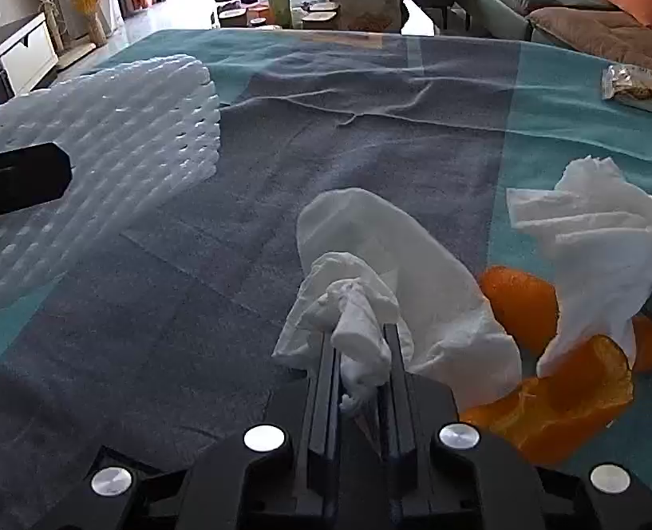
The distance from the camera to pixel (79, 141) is 0.140 metres.
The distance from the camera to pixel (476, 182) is 0.212 metres.
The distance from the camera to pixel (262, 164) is 0.237 metres.
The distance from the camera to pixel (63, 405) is 0.149 metres.
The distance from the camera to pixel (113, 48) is 2.728 metres.
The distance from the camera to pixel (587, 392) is 0.114 metres.
